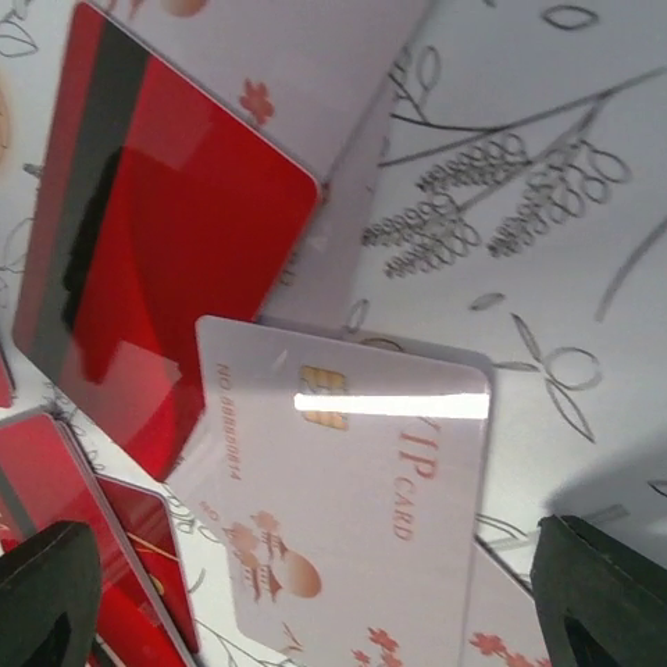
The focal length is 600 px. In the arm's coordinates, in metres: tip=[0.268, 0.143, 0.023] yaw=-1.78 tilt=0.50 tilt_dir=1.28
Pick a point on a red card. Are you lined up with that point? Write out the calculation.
Red card: at (175, 207)
Going straight down, the gripper lands at: (370, 490)
Error right in the image ≈ -0.038 m
Error up in the image ≈ 0.049 m
Image right, in the arm's axes = (cos(yaw), sin(yaw)) = (cos(-1.78), sin(-1.78)) = (-0.208, -0.978)
Image up, in the arm's axes = (-sin(yaw), cos(yaw)) = (0.978, -0.208)
Move = error right · image right + error up · image up = -0.038 · (-0.208, -0.978) + 0.049 · (0.978, -0.208) = (0.056, 0.027) m
Goal = tip + move = (0.268, 0.143) + (0.056, 0.027) = (0.324, 0.170) m
Length of the move = √(0.056² + 0.027²) = 0.062 m
Lined up (within 0.02 m)? 0.062 ≥ 0.02, so no
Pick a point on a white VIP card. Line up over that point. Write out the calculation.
White VIP card: at (346, 423)
Going straight down, the gripper lands at: (370, 490)
Error right in the image ≈ -0.005 m
Error up in the image ≈ 0.013 m
Image right, in the arm's axes = (cos(yaw), sin(yaw)) = (cos(-1.78), sin(-1.78)) = (-0.208, -0.978)
Image up, in the arm's axes = (-sin(yaw), cos(yaw)) = (0.978, -0.208)
Move = error right · image right + error up · image up = -0.005 · (-0.208, -0.978) + 0.013 · (0.978, -0.208) = (0.014, 0.002) m
Goal = tip + move = (0.268, 0.143) + (0.014, 0.002) = (0.282, 0.145) m
Length of the move = √(0.014² + 0.002²) = 0.014 m
Lined up already (within 0.02 m)? 0.014 < 0.02, so yes
